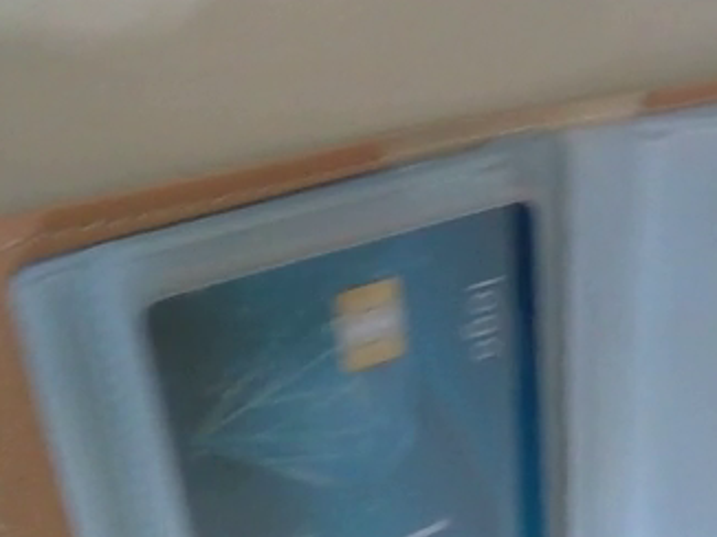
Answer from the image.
Operator: Give the depth of the blue credit card at (x=350, y=496) relative to the camera. (in centimetres)
Robot: approx. 11.4 cm
Operator: Depth of the spot at (x=627, y=456) minus depth of the spot at (x=484, y=337)? (in centimetres)
Robot: approx. 2.4 cm
Operator: Compare the depth of the spot at (x=583, y=533) and the spot at (x=368, y=355). Which is farther?
Robot: the spot at (x=583, y=533)
Operator: The spot at (x=627, y=456) and the blue credit card at (x=350, y=496): distance? (in centimetres)
Robot: approx. 5.3 cm
Operator: Who's farther from the camera here, the spot at (x=183, y=293) or the spot at (x=577, y=359)?
Robot: the spot at (x=577, y=359)
